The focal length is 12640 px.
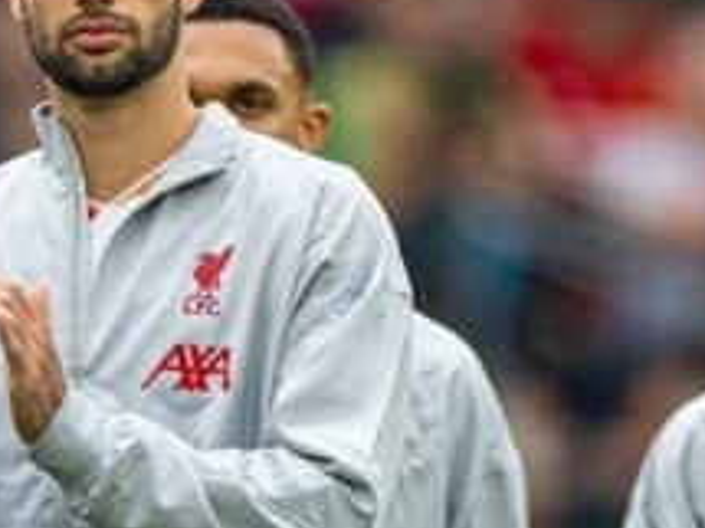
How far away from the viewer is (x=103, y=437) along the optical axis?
16905 millimetres

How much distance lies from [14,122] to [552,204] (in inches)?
91.7

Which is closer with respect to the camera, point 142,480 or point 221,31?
point 142,480

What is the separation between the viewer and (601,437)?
3387 centimetres

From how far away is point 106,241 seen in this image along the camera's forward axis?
17.6 meters

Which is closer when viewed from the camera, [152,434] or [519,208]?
[152,434]

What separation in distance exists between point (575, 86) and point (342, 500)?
2171 cm

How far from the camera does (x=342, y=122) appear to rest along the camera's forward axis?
119ft

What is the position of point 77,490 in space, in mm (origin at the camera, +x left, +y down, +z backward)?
(369, 303, -16936)

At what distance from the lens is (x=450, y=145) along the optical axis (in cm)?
3529

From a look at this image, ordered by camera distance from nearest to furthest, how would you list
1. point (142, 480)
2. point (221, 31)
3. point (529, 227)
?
1. point (142, 480)
2. point (221, 31)
3. point (529, 227)

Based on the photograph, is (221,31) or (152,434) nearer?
(152,434)

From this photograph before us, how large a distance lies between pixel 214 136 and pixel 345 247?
0.27 m

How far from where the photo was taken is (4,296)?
55.2 ft

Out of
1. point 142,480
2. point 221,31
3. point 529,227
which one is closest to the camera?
point 142,480

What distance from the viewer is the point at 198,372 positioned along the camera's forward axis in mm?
17531

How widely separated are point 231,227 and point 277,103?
3.26 meters

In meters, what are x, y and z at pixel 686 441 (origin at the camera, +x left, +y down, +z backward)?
(-0.56, 0.30, -21.14)

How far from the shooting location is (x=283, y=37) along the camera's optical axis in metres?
21.1

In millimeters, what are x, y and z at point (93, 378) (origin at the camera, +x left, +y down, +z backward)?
(358, 159, -17468)

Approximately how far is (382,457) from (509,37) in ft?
70.3

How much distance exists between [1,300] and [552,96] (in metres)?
22.1

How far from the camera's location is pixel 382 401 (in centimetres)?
1758
